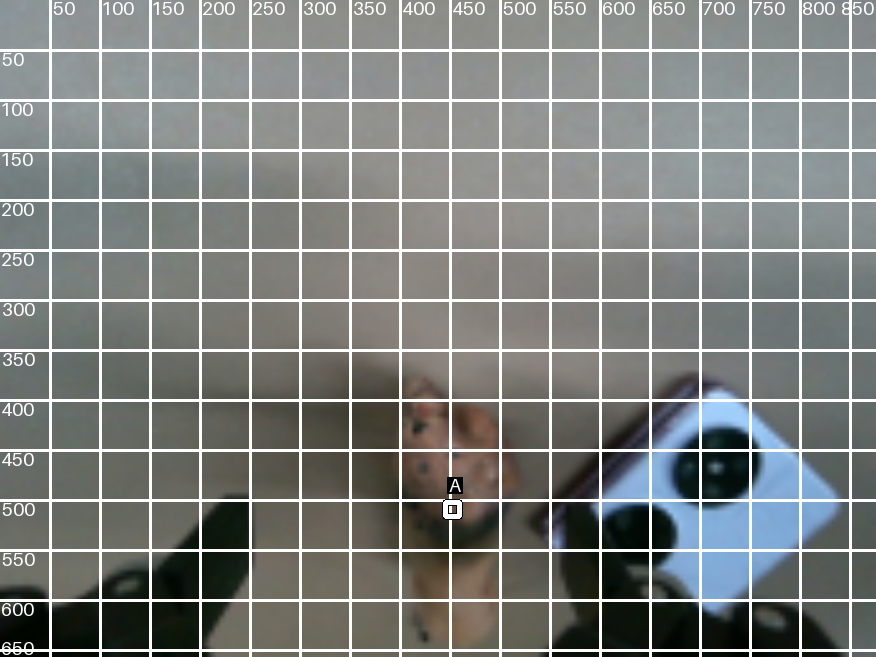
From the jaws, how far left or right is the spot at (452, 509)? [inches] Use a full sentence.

To be in line with the spot at (452, 509), the fingertips should slide 0.5 inches to the right.

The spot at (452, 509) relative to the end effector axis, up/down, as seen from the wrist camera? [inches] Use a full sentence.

In the gripper's frame, the spot at (452, 509) sits relative to its pointing line, up or down, at 0.5 inches up.

